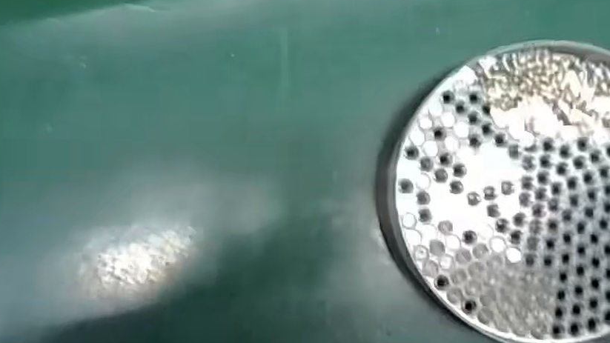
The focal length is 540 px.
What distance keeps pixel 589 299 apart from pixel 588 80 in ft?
0.276

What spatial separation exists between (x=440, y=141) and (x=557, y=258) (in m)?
0.063

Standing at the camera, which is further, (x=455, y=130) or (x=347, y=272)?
(x=347, y=272)

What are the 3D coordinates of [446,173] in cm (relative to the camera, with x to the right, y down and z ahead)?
(5.5, 0.1, 22.1)

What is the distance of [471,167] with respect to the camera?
0.221 meters

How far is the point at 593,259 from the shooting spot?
0.220 meters

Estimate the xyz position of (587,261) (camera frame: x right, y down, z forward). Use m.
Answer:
(0.107, 0.034, 0.220)

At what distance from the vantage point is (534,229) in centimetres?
22.0

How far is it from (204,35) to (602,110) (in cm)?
16.2

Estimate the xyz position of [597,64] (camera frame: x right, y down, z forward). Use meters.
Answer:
(0.112, -0.042, 0.222)

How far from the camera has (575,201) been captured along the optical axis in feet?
0.726

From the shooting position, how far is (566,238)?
22.0cm

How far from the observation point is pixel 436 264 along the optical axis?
0.218 metres

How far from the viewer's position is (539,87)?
0.727 feet

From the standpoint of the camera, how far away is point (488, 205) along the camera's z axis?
220mm

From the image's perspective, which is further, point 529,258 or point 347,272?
point 347,272

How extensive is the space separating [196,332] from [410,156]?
16.3 centimetres

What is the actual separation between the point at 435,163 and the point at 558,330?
0.077 metres

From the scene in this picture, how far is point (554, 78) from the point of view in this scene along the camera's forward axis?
0.222m

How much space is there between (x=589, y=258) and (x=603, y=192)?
0.026 metres

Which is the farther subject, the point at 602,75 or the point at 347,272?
the point at 347,272
